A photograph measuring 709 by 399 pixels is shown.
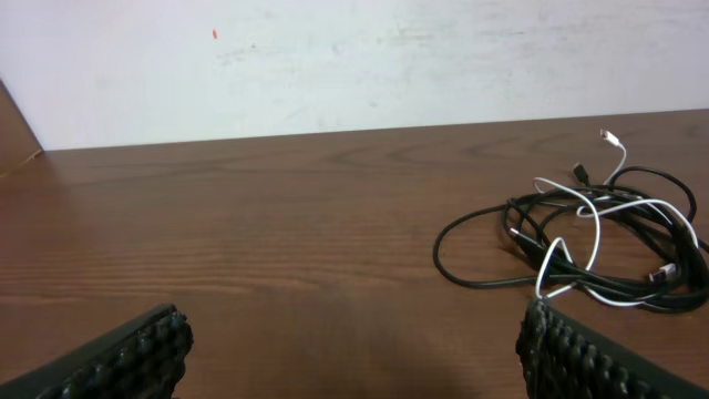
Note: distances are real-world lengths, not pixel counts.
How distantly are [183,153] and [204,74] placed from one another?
13.0cm

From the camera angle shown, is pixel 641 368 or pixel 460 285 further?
pixel 460 285

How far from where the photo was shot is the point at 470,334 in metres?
0.28

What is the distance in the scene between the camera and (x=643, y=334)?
0.26m

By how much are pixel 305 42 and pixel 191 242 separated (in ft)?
1.09

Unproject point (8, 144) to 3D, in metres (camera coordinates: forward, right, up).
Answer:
(0.570, -0.559, 0.089)

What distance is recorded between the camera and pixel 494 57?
0.56 m

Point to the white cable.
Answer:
(597, 226)

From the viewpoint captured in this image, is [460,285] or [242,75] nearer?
[460,285]

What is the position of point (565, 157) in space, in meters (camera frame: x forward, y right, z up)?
(0.490, 0.285, 0.058)

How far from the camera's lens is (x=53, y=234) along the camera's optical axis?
0.42 m

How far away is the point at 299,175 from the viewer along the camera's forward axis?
49.8cm

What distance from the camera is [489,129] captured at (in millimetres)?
584

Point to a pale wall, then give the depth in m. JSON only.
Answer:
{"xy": [334, 55], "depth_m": 0.548}

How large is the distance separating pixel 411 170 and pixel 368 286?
0.21 m

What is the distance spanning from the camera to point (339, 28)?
1.728 feet

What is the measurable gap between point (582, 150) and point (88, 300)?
61.5 centimetres

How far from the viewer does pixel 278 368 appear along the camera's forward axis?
0.26 m

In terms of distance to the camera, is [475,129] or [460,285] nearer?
[460,285]
